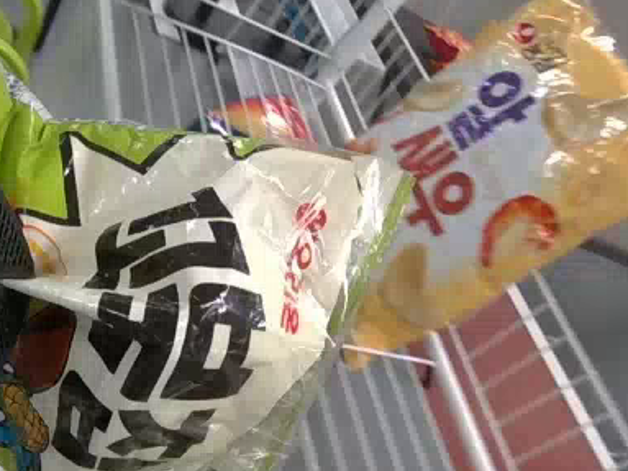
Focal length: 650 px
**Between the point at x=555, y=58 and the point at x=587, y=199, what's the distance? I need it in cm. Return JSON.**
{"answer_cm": 10.0}

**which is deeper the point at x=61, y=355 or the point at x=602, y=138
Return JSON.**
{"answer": "point at x=602, y=138"}

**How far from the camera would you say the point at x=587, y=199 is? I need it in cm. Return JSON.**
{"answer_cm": 38.2}

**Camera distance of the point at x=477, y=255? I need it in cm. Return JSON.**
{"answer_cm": 40.9}

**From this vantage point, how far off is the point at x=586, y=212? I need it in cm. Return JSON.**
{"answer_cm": 38.2}

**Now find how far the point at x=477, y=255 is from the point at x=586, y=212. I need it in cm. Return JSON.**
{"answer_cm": 6.4}

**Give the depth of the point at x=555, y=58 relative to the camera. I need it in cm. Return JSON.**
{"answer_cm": 42.5}

